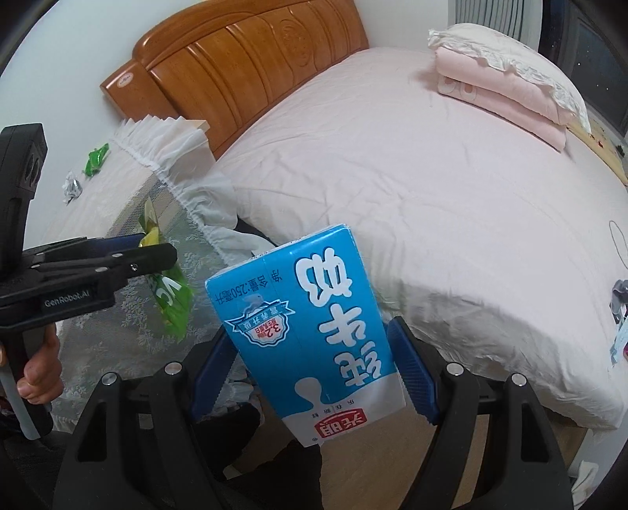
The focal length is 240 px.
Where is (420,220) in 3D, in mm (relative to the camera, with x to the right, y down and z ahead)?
(246, -87, 515)

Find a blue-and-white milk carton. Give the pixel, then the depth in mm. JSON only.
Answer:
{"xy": [314, 322], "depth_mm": 91}

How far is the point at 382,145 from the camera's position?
0.65 m

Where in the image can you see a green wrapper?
[96,159]

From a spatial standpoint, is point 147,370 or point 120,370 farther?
point 147,370

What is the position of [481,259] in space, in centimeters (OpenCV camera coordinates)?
(37.1, 0.2, 44.2)

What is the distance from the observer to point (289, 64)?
2.595ft

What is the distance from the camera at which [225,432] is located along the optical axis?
59.0 centimetres

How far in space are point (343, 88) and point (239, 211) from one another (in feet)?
2.31

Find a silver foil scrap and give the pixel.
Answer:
[72,188]

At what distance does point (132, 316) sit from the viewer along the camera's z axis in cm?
33.1

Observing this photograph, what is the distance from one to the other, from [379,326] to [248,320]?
0.176 ft

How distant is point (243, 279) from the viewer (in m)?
0.09

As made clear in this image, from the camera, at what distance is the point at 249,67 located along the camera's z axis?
0.67m

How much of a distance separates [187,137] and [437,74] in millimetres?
1245

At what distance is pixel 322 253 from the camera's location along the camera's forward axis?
8.9cm

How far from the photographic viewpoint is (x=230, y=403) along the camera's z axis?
0.66 metres

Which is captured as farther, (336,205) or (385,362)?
(336,205)

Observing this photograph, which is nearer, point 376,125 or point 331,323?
point 331,323

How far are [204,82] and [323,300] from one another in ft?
2.79
